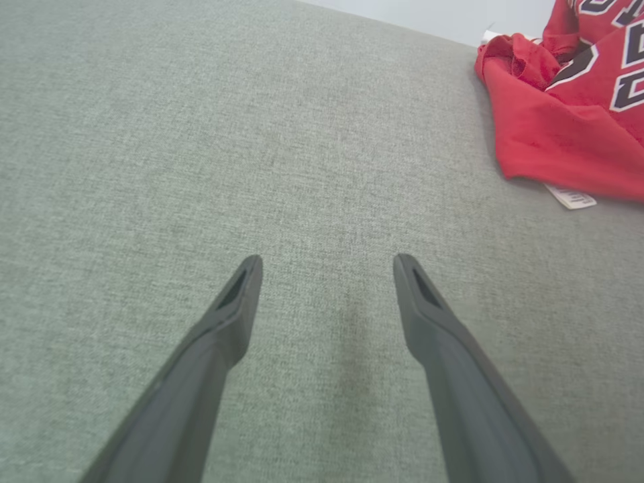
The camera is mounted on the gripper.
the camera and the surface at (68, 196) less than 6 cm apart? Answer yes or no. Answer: No
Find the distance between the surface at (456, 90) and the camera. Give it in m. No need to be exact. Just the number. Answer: 0.25
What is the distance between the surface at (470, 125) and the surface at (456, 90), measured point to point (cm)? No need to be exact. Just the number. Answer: 5
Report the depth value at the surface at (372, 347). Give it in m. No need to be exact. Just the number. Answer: 0.13
